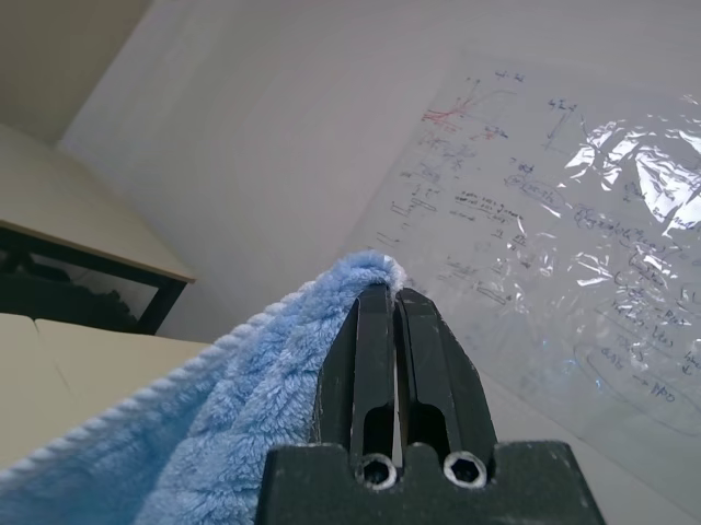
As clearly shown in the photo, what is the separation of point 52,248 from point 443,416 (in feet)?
3.380

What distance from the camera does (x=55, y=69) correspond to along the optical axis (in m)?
1.626

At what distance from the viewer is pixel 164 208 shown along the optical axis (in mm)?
1730

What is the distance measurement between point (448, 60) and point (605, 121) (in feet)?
1.742

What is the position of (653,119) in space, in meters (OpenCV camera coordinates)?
(0.797, -0.372, 1.097)

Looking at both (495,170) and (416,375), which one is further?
(495,170)

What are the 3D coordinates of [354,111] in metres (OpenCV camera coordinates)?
(0.036, -0.535, 1.505)

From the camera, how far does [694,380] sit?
894 millimetres

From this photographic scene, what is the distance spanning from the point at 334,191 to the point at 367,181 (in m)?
0.118

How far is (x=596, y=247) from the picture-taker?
3.473 ft

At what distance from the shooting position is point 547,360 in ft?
3.360

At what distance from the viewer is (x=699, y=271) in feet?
3.121

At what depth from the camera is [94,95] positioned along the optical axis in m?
1.788

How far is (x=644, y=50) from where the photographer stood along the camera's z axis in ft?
3.824

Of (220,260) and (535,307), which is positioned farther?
(220,260)

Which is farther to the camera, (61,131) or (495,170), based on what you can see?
(61,131)

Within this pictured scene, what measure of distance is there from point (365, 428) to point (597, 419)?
107.8cm

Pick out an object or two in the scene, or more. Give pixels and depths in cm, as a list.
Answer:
- shiny plastic sheet [570,218]: 110.8 cm
